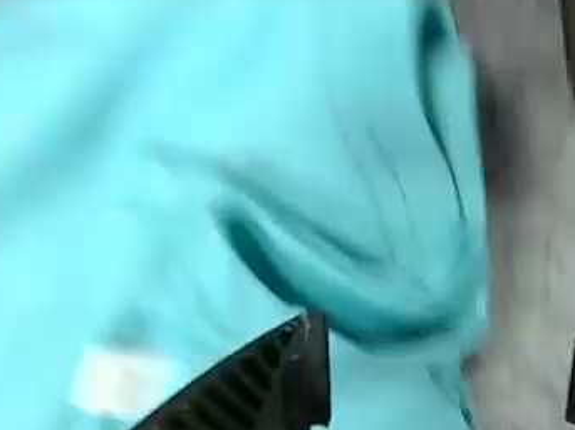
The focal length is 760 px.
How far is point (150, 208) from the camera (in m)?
0.20
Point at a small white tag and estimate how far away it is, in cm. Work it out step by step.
Location: (123, 383)
Endpoints: (78, 376), (166, 388)
Span in pixels = √((166 − 78)² + (388 − 376)²) = 89 px
Actual span ≈ 2.3 cm
Depth = focal length × actual span / span in pixels = 760 × 2.3 / 89 = 19.6 cm
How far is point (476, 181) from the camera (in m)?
0.21
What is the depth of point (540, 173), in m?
0.22
